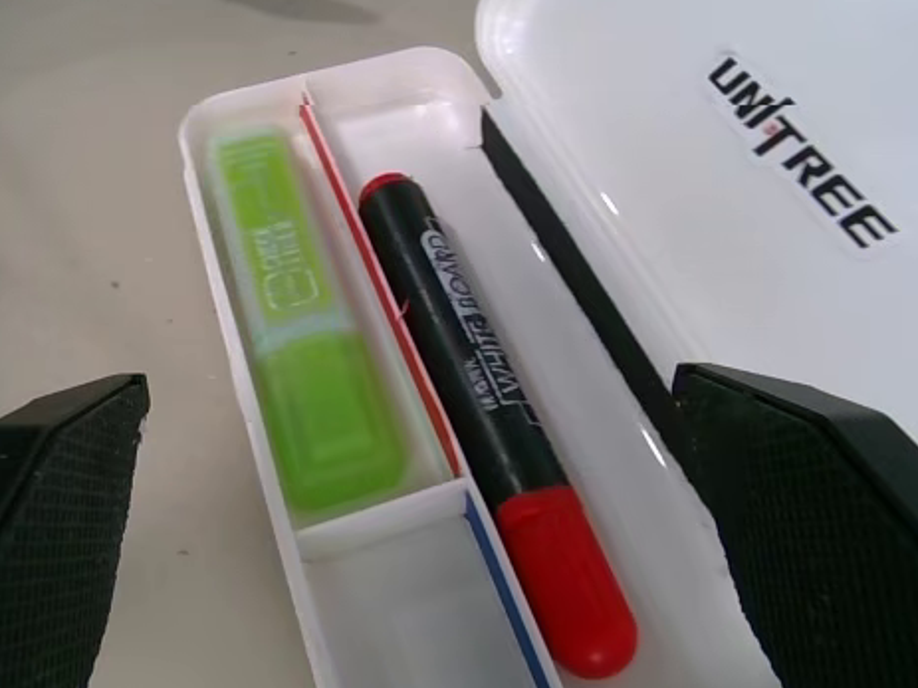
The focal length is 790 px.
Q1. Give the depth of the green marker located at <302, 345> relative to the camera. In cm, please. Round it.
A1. 18 cm.

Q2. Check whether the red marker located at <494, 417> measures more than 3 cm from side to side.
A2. No.

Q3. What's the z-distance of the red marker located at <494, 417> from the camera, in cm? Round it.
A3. 17 cm.

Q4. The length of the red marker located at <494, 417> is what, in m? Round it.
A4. 0.13 m.

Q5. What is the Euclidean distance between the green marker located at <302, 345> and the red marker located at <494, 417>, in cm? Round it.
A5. 5 cm.

